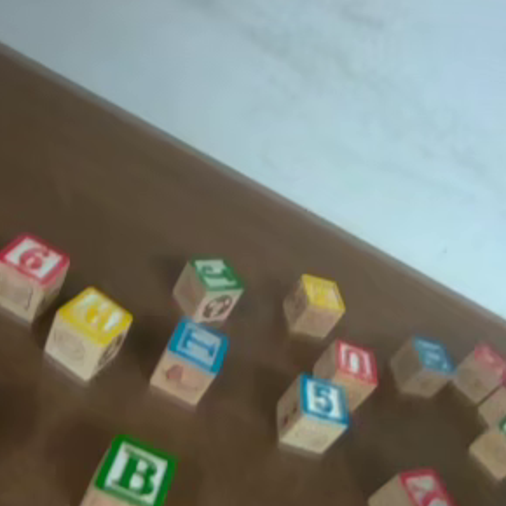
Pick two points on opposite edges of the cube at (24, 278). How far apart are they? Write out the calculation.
Actual size ≈ 4.2 cm
Edges: (8, 311), (42, 242)
Size in pixels = √((42 − 8)² + (311 − 242)²) = 77 px
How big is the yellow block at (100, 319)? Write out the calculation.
Actual size ≈ 3.0 cm
Edges: (74, 301), (119, 333)
Size in pixels = √((119 − 74)² + (333 − 301)²) = 55 px
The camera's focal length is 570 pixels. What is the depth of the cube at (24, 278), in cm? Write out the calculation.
Depth = focal length × actual size ÷ size in pixels = 570 × 4.2 ÷ 77 = 31.1 cm
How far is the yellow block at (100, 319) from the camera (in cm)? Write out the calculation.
Depth = focal length × actual size ÷ size in pixels = 570 × 3.0 ÷ 55 = 31.1 cm
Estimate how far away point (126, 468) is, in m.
0.25
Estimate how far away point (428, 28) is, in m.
0.44
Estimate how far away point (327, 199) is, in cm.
54.5
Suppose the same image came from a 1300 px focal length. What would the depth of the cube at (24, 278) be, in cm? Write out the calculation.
Depth = focal length × actual size ÷ size in pixels = 1300 × 4.2 ÷ 77 = 70.9 cm
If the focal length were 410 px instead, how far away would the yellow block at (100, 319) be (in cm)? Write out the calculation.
Depth = focal length × actual size ÷ size in pixels = 410 × 3.0 ÷ 55 = 22.4 cm
